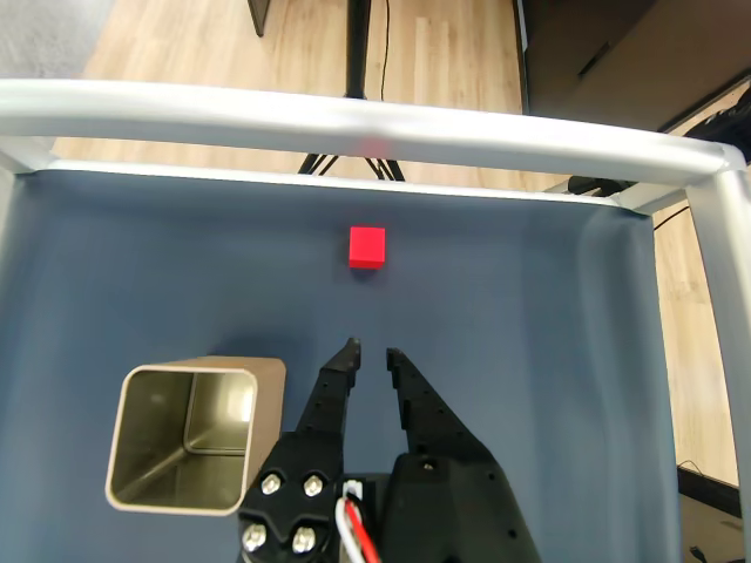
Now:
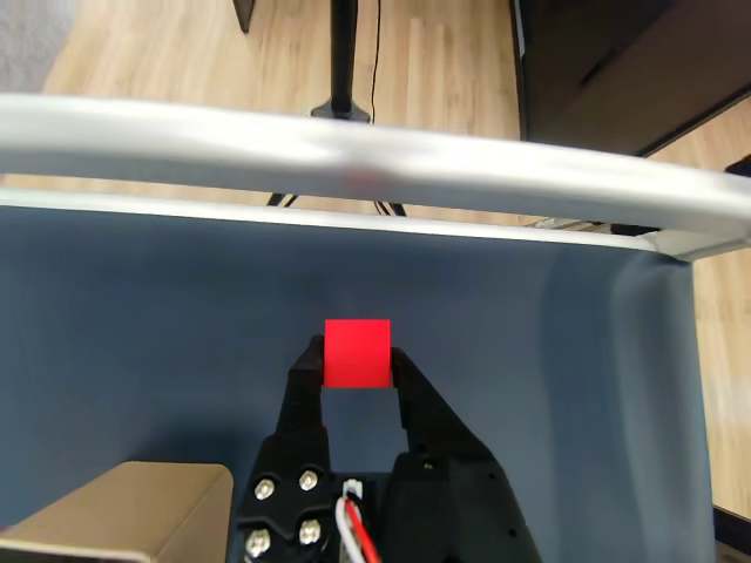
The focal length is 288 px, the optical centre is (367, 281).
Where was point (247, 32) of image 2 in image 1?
[261, 35]
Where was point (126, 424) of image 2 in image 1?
[204, 330]
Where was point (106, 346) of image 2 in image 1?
[187, 275]
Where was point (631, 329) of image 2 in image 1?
[596, 268]
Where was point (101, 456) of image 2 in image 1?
[186, 354]
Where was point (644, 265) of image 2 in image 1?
[608, 218]
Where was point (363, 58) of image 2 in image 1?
[373, 57]
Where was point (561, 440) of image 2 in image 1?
[535, 351]
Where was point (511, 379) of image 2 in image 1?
[495, 304]
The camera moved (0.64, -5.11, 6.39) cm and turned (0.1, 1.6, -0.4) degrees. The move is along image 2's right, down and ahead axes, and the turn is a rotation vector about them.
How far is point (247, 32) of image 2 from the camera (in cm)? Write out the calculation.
Same point in image 1: (261, 35)
Lens distortion: small
Corrected for the turn = (261, 35) rotated by (-0.1, -1.6, 0.4) degrees = (254, 32)
Parallax in x = 254 - 247 = 7 px, too small to triangulate
Depth ≈ 117.2 cm
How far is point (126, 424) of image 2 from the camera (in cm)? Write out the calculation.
Same point in image 1: (204, 330)
Lens distortion: small
Corrected for the turn = (204, 330) rotated by (-0.1, -1.6, 0.4) degrees = (193, 330)
Parallax in y = 330 - 424 = -94 px
Pixels from centre = 330 - 281 = 49 px
Depth = (focal length · move down - pixels from centre · move ahead) / parallax = (288 · (-5.11) - 49 · 6.39) / (-94) = (-1471.68 - 313.11) / (-94) = -1784.79 / (-94) = 19.0 cm
